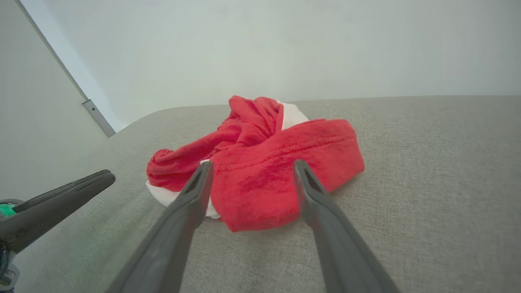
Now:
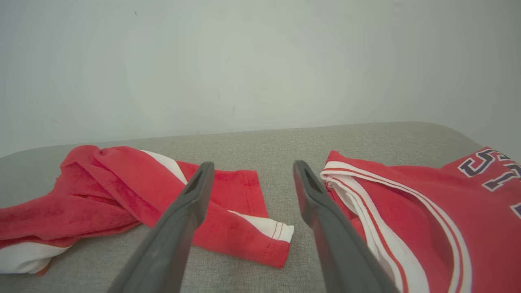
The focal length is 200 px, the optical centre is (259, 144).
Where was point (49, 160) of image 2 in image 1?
[196, 115]
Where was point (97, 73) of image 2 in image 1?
[227, 35]
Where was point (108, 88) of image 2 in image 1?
[235, 51]
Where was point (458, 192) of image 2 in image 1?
out of view
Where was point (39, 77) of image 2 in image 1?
[177, 43]
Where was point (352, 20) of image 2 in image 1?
out of view
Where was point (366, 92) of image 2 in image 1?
out of view
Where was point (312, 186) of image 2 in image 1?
on the gripper
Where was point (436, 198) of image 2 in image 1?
out of view
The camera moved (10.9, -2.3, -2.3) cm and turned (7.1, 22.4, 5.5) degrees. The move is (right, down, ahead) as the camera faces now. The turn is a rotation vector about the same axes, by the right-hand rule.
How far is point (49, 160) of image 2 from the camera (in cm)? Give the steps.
Match in image 1: (196, 115)
Lens distortion: too large to triangulate
Depth by eye ≈ 33.3 cm
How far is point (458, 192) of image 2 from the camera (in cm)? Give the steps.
Match in image 1: out of view, so can't triangulate
Depth by eye ≈ 16.6 cm
